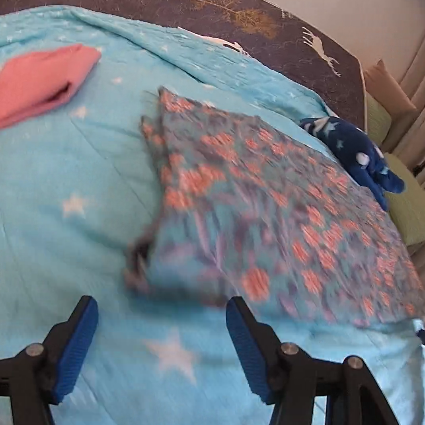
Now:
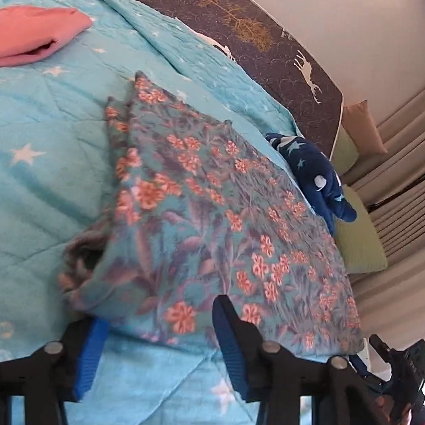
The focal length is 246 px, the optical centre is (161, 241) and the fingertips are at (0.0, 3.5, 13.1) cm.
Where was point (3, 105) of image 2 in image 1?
[39, 157]
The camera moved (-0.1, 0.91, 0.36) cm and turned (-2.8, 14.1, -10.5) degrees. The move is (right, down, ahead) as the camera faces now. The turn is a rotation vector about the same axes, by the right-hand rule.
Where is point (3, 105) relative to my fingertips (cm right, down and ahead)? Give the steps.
Same point in image 1: (39, 157)
Lens distortion: too large to triangulate
Depth by eye ≈ 14.0 cm
Right of the camera ≈ -12.4 cm
Down from the camera ≈ -10.6 cm
From the fingertips = (right, down, depth) − fingertips = (-12.4, -10.6, 14.0) − (0.0, 3.5, 13.1) = (-12.4, -14.1, 0.9) cm
Would the fingertips close on that exact spot? no
